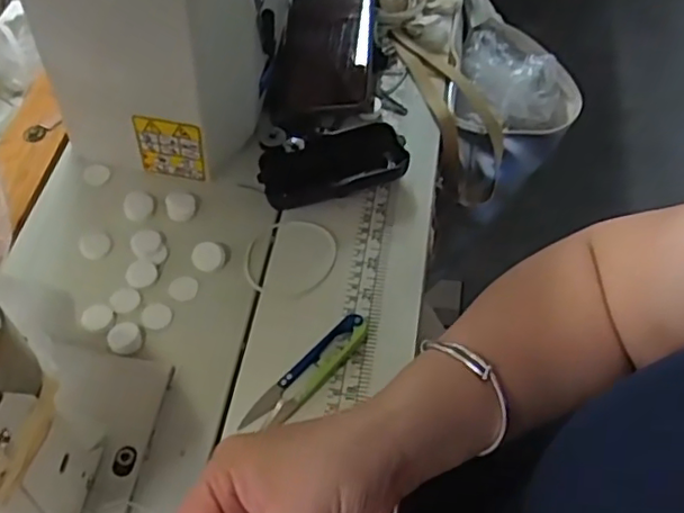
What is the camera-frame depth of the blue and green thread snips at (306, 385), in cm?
44.3
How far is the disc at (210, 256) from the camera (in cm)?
49.0
